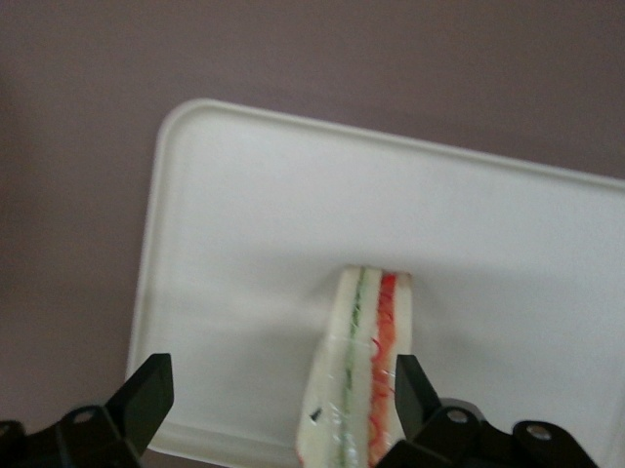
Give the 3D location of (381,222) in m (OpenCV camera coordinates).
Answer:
(0.047, -0.012, 0.269)

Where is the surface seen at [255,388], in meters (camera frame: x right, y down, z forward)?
(-0.046, 0.115, 0.291)

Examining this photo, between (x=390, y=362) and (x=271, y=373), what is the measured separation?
11.9 centimetres

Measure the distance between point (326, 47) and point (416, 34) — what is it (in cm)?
6.1

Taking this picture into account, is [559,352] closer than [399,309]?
No

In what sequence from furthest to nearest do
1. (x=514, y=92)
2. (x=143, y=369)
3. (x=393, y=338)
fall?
(x=514, y=92) > (x=393, y=338) > (x=143, y=369)

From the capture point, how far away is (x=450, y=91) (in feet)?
0.842

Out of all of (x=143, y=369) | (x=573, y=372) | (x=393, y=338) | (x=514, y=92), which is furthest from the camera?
(x=573, y=372)

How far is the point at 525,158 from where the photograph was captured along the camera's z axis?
260mm

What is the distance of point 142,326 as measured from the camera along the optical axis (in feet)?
0.947

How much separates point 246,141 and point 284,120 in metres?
0.031

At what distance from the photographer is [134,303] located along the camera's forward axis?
0.289 m

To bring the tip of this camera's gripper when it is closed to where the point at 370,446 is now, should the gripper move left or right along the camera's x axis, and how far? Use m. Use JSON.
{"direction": "right", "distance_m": 0.039}

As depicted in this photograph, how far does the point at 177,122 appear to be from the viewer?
26.5 centimetres

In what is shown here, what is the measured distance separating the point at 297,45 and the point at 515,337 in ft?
0.851

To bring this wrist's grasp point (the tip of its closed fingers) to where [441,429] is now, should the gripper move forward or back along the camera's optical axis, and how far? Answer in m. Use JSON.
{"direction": "back", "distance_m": 0.064}

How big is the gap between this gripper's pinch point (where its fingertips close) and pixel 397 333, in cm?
7.6

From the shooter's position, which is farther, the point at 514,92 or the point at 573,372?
the point at 573,372

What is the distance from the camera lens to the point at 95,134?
274mm

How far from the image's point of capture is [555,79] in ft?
0.827

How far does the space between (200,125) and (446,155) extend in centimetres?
17.3

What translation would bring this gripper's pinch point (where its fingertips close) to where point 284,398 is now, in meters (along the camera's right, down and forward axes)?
(-0.011, 0.070, 0.127)

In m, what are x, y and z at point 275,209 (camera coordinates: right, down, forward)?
(-0.028, -0.022, 0.273)

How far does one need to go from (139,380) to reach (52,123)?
24.0cm

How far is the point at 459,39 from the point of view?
0.252 meters

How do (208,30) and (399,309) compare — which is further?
(208,30)

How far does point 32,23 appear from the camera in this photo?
267mm
